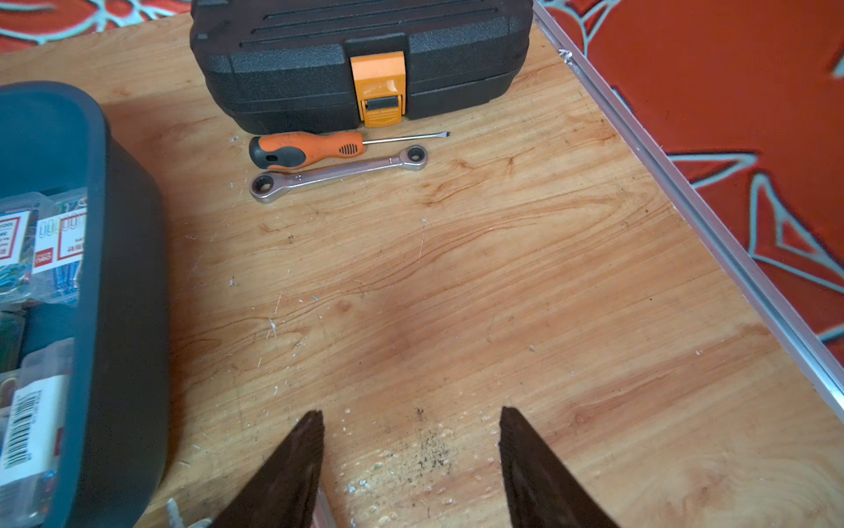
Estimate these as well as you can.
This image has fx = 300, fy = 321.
Laterally, the screwdriver lies away from the gripper tips by 8 cm left.
The screwdriver lies at roughly 22 cm from the camera.
With respect to the gripper tips, the lateral displacement of the wrench is 6 cm left.
In this image, the tray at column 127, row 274 sits on the gripper's left.
In the pointing direction, the distance still to close between the jaws and the wrench is 17 cm.
As shown by the wrist cam, the gripper reaches the tray in aim by moving up.
